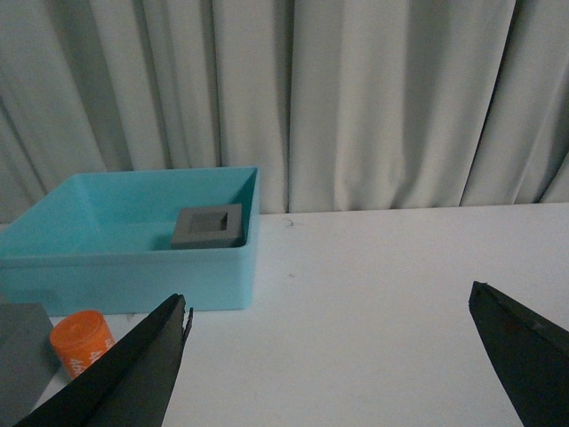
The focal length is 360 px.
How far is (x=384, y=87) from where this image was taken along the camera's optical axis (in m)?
0.548

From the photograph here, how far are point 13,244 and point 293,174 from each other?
418 millimetres

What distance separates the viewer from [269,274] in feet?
1.687

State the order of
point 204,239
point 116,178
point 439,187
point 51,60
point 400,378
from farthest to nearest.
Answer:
point 439,187 > point 116,178 > point 51,60 > point 204,239 > point 400,378

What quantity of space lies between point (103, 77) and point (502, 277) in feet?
2.166

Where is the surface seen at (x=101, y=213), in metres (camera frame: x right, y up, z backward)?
(-0.329, 0.007, -0.633)

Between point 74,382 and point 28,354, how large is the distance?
0.358m

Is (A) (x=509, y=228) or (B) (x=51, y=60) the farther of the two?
(A) (x=509, y=228)

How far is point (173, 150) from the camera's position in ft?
1.923

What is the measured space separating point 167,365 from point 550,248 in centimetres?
64.1

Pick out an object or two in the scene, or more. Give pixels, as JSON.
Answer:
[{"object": "box", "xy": [132, 271]}]

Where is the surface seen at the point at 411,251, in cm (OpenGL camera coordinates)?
(19.8, -5.2, -55.4)

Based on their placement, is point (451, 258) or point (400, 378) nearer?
point (400, 378)

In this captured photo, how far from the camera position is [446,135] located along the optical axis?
1.917 ft

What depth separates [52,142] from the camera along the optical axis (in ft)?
1.868

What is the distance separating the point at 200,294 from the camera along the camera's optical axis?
436 millimetres

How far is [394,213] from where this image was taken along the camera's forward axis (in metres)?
0.654

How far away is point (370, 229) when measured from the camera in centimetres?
61.1
